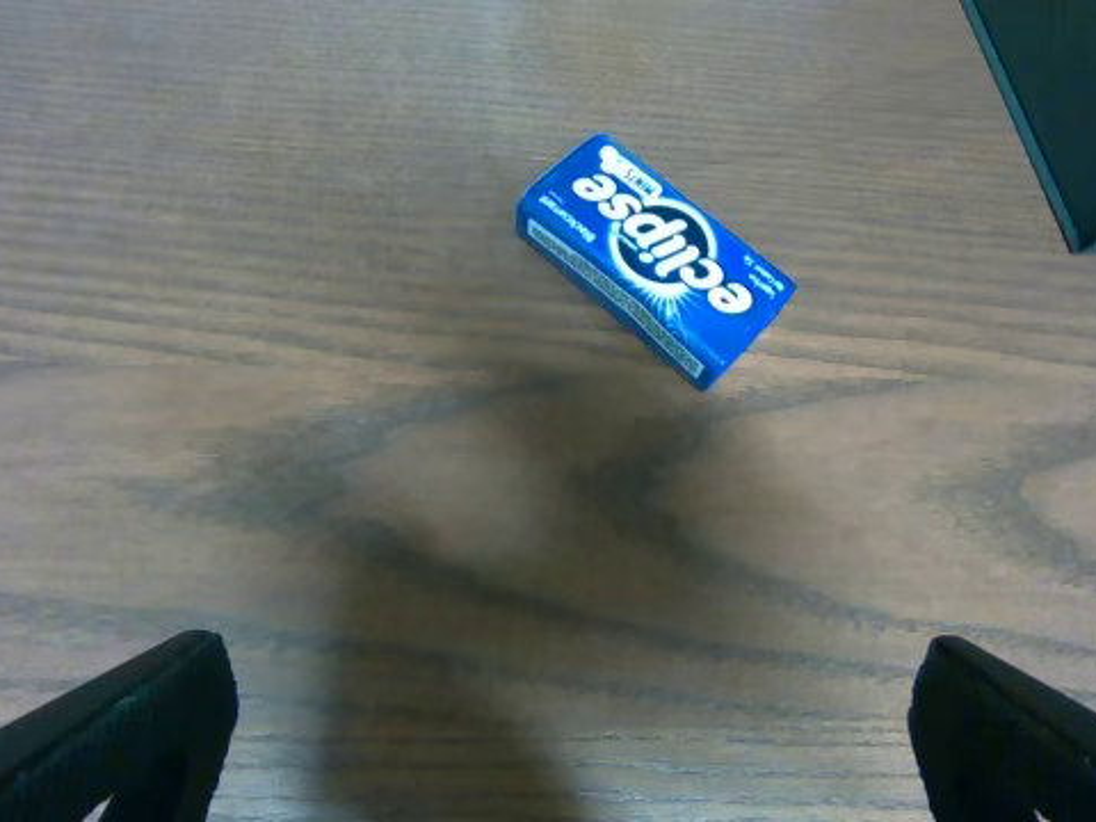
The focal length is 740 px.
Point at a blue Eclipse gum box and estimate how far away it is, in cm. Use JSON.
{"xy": [645, 252], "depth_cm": 20.9}
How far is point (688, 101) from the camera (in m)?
0.260
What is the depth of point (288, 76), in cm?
25.1
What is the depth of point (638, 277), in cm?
20.6
